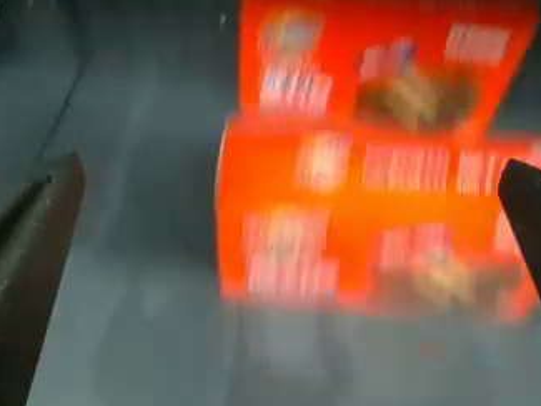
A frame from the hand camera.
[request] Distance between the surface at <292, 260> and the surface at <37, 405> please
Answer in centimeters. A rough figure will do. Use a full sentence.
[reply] A string stretched from the surface at <292, 260> to the surface at <37, 405> would measure 16cm.
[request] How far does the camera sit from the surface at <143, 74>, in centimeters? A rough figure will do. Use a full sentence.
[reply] Relative to the camera, the surface at <143, 74> sits at a depth of 45cm.
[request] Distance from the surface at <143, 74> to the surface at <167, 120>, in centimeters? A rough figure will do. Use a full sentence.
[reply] The segment joining the surface at <167, 120> and the surface at <143, 74> has a length of 6cm.
